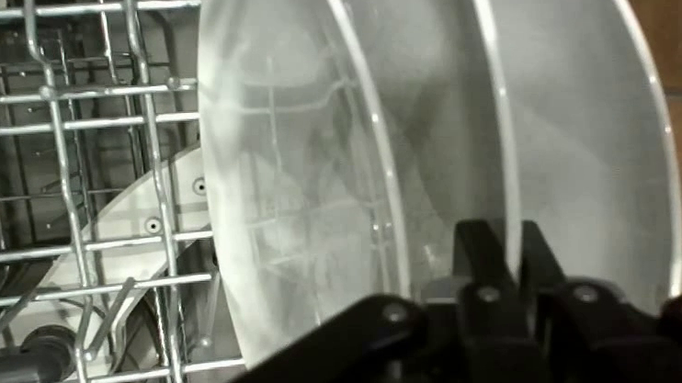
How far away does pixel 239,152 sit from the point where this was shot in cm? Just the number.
29.5

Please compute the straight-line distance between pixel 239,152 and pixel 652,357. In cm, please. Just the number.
22.1

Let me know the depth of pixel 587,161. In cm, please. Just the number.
18.2

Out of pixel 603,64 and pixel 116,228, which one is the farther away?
pixel 116,228

